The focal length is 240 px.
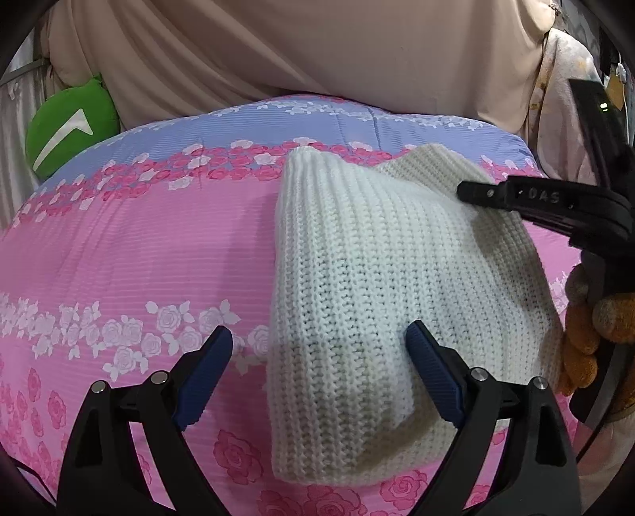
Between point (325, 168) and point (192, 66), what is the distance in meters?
0.560

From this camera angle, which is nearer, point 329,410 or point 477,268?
point 329,410

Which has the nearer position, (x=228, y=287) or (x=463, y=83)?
(x=228, y=287)

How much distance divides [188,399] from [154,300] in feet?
0.489

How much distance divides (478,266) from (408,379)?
0.289ft

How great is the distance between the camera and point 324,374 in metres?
0.094

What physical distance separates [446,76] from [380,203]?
0.585 metres

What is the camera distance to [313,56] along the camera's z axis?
0.400m

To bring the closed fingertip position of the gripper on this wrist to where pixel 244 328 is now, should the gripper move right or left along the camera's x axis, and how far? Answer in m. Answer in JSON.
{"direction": "left", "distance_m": 0.053}

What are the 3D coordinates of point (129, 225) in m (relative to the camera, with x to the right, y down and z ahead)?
(-0.225, -0.039, 0.230)

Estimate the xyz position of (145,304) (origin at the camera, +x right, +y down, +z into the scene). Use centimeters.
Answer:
(-15.0, 4.0, 17.2)

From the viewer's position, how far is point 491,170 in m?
0.377

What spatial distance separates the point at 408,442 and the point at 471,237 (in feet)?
0.434

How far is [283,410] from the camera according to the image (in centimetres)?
9.4

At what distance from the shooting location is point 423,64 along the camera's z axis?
1.320ft

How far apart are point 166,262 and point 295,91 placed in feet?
1.734

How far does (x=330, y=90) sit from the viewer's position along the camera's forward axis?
49.2 cm

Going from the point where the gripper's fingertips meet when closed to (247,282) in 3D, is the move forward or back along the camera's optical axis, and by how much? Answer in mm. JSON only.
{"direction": "forward", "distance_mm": 65}

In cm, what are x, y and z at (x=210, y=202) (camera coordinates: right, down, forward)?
(-12.2, -6.4, 25.9)

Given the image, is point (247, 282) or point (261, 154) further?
point (261, 154)

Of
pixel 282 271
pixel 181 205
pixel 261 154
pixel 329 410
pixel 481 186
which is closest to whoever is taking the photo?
pixel 329 410

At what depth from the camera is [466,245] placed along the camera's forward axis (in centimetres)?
14.0

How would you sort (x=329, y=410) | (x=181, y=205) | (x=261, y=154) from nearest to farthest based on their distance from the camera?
1. (x=329, y=410)
2. (x=181, y=205)
3. (x=261, y=154)

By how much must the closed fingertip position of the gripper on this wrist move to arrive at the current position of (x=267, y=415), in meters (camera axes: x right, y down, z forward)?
(-0.031, 0.066, 0.000)

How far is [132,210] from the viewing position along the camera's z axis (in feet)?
0.811

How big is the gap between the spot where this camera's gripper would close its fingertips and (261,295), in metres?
0.073

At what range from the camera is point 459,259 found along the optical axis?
0.135 metres
